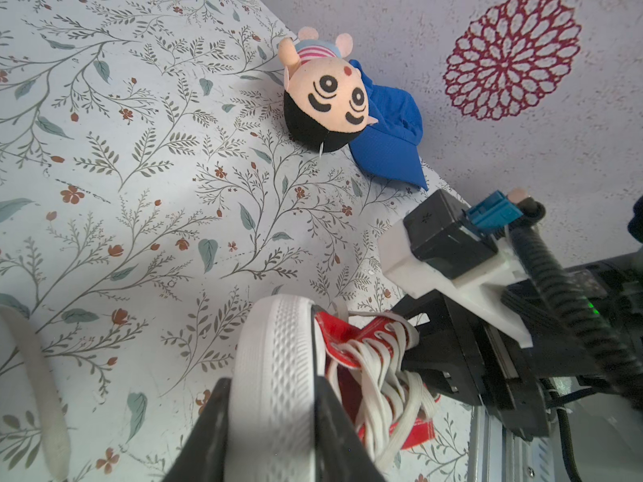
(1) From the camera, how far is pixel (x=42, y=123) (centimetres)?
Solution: It's roughly 20.5 centimeters from the lens.
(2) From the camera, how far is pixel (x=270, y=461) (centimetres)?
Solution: It's roughly 6.6 centimeters from the lens.
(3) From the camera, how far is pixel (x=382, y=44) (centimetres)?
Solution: It's roughly 54.4 centimeters from the lens.
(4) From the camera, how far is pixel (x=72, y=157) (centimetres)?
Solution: It's roughly 20.9 centimeters from the lens.
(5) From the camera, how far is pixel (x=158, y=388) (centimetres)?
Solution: It's roughly 18.3 centimeters from the lens.
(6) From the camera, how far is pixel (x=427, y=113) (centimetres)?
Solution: It's roughly 59.5 centimeters from the lens.
